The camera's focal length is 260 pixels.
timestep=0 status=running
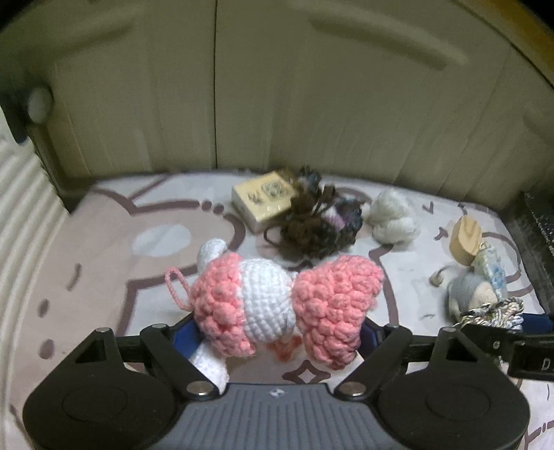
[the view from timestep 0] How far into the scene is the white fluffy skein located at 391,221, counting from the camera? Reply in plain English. From the look of it, the white fluffy skein located at 391,221 is 10.2 inches from the camera.
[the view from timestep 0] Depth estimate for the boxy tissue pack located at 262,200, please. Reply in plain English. The camera is separated from the boxy tissue pack located at 262,200 by 10.2 inches.
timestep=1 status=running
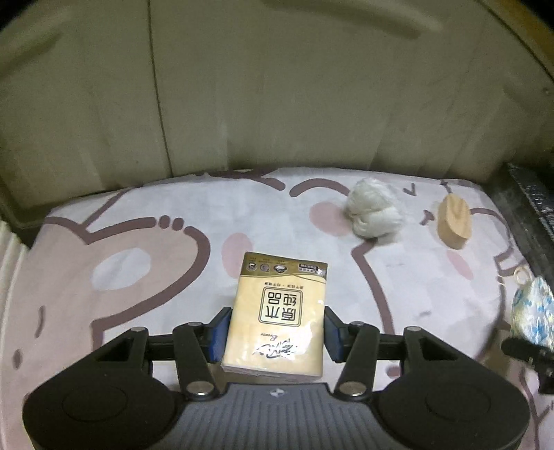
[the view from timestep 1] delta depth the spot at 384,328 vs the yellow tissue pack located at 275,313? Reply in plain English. The offset in depth of the spot at 384,328 relative to the yellow tissue pack located at 275,313 is 2.8 inches.
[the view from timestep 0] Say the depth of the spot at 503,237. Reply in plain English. The scene depth at the spot at 503,237 is 11.9 inches.
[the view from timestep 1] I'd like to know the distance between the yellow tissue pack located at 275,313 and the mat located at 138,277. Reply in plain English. The mat located at 138,277 lies at a distance from the yellow tissue pack located at 275,313 of about 5.4 inches.
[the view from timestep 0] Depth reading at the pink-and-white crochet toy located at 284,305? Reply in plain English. From the lens, the pink-and-white crochet toy located at 284,305 is about 4.2 inches away.
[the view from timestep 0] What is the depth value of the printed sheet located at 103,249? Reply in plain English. The z-distance from the camera to the printed sheet located at 103,249 is 8.3 inches.
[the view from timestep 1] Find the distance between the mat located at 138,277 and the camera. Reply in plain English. From the look of it, the mat located at 138,277 is 7.4 inches from the camera.
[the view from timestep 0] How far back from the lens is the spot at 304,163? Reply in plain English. The range from the camera to the spot at 304,163 is 12.0 inches.
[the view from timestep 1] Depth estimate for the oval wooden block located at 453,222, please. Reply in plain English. The estimated depth of the oval wooden block located at 453,222 from the camera is 9.9 inches.
